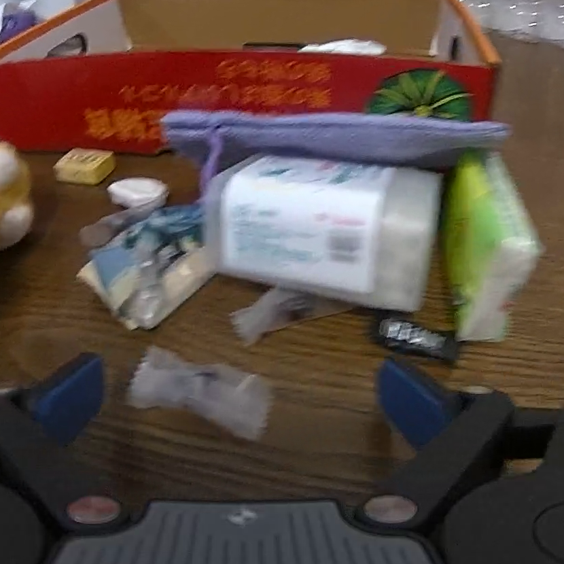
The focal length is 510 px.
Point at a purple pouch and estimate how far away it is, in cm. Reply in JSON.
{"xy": [331, 136], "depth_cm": 19.2}
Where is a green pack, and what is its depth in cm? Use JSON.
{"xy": [488, 241], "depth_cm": 15.6}
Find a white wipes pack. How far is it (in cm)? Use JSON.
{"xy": [323, 228], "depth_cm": 16.8}
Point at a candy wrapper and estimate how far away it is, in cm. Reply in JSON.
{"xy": [198, 386], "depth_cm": 16.7}
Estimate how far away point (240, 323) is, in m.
0.19
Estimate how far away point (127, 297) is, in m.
0.19
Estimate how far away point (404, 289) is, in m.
0.17
